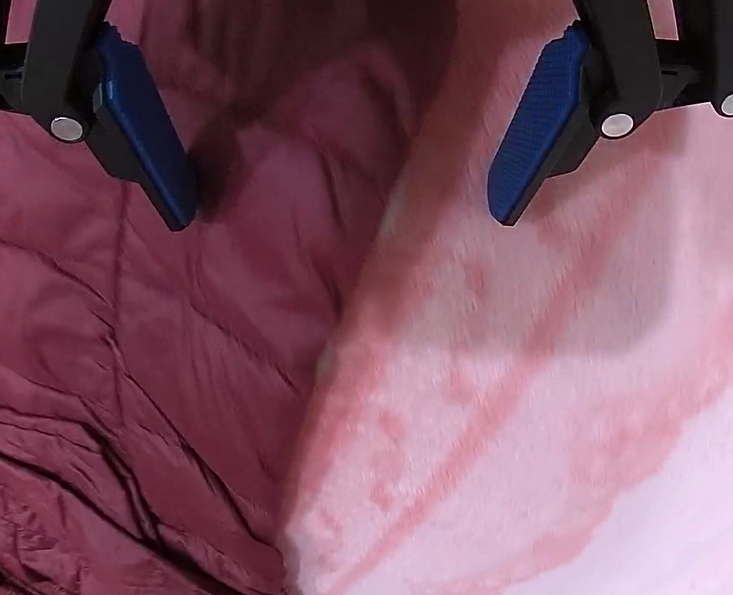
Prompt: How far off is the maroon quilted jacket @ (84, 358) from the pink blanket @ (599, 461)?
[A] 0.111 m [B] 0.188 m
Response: B

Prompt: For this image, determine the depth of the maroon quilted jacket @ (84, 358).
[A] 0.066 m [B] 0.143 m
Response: B

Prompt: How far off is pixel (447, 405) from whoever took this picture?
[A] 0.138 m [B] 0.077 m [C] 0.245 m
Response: A

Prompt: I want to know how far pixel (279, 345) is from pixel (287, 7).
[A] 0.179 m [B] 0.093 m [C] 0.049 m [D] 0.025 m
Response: B

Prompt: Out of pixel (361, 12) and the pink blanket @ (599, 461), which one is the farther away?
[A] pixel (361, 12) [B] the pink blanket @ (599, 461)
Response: B

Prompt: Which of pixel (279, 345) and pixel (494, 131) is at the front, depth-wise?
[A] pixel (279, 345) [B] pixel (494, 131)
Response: B

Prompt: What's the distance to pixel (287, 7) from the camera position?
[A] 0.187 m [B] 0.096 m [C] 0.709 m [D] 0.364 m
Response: B

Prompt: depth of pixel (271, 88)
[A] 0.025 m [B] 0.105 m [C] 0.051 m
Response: B

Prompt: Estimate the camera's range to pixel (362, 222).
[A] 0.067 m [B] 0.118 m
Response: B

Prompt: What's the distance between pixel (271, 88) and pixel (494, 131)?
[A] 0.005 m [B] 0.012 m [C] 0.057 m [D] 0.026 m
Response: C

